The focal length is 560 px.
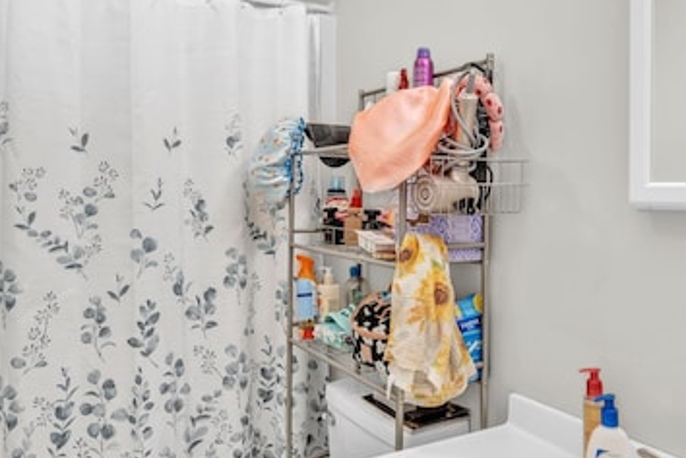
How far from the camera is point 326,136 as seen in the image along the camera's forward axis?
59.6 inches

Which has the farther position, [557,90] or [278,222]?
[278,222]

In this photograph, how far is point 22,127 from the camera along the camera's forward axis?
1.52m

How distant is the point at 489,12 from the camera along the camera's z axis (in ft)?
4.10

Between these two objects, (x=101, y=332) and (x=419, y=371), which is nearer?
(x=419, y=371)

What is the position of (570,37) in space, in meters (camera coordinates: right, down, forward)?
(0.44, -0.37, 1.07)

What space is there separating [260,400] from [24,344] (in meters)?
0.71

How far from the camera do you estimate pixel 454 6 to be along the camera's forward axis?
1.35 m

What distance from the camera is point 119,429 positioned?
1.65m

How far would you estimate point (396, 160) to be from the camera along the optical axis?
3.63ft

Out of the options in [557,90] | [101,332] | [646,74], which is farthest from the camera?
[101,332]

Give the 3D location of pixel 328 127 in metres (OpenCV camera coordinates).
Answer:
(-0.04, -0.28, 1.53)

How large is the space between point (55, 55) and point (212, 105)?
433 millimetres

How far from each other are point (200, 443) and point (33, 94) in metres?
1.11

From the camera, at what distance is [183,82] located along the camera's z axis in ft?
5.52

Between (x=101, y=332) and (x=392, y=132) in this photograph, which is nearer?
(x=392, y=132)

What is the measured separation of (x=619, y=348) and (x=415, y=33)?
0.93 meters

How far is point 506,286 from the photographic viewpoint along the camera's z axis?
1.24m

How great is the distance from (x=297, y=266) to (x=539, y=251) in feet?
2.91

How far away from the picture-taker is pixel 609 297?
3.35ft

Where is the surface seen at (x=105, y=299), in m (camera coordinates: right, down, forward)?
(-0.66, 0.20, 1.62)

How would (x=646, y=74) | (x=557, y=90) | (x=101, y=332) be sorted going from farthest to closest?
(x=101, y=332) > (x=557, y=90) > (x=646, y=74)

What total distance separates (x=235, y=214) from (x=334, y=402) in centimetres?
64
